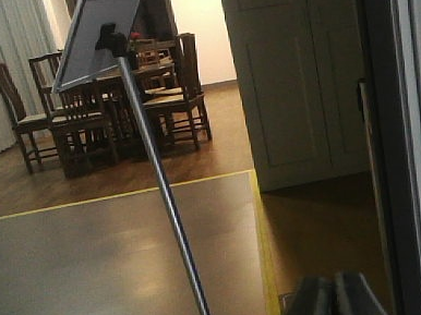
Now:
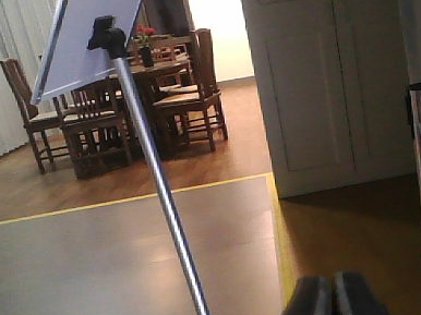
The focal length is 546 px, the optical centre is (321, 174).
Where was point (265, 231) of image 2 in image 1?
[247, 221]
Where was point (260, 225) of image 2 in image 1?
[242, 215]
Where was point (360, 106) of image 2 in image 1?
[335, 105]
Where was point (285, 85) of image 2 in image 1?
[264, 86]
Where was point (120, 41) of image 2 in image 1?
[122, 43]
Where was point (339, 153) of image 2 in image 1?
[316, 149]
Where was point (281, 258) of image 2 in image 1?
[262, 244]
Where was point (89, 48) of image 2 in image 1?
[97, 49]
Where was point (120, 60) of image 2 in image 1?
[122, 59]
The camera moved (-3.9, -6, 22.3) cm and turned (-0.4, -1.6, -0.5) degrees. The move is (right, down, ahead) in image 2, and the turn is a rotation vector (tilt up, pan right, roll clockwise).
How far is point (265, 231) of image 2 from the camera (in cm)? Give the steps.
Match in image 1: (247, 221)
Lens distortion: small
Corrected for the turn = (247, 221) rotated by (0.4, 1.6, 0.5) degrees = (262, 216)
Parallax in y = 216 - 231 = -15 px
Pixels from centre = 216 - 174 = 42 px
Depth = (focal length * move down - pixels from centre * move ahead) / parallax = (546 * (-6) - 42 * 22.3) / (-15) = (-3276 - 936.6) / (-15) = -4212.6 / (-15) = 280.8 cm
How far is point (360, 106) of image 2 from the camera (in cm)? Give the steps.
Match in image 1: (335, 105)
Lens distortion: small
Corrected for the turn = (335, 105) rotated by (0.4, 1.6, 0.5) degrees = (351, 101)
Parallax in x = 351 - 360 = -9 px, too small to triangulate
Estimated depth ≈ 314.2 cm
